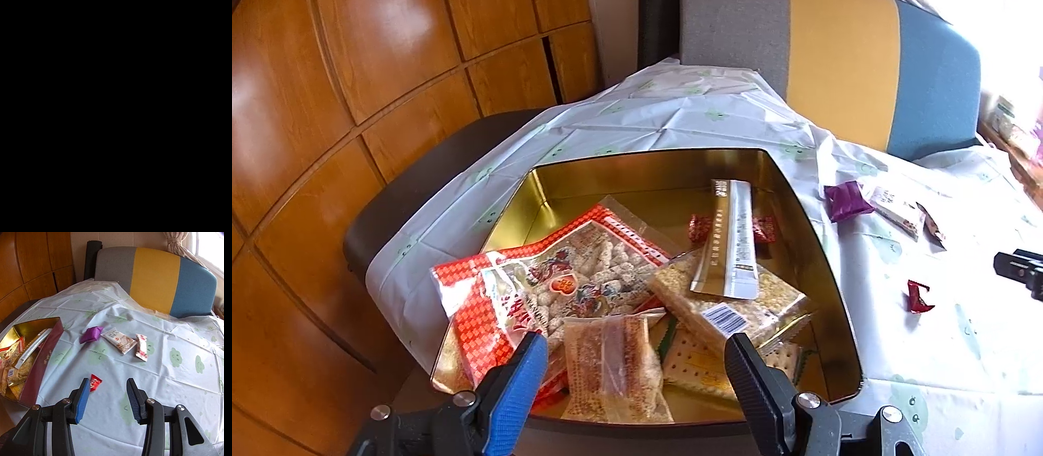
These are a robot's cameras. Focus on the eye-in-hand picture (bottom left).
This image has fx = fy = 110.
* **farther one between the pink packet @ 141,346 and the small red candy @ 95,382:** The pink packet.
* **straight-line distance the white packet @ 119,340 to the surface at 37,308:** 54.8 centimeters.
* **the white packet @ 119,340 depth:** 28.0 centimeters.
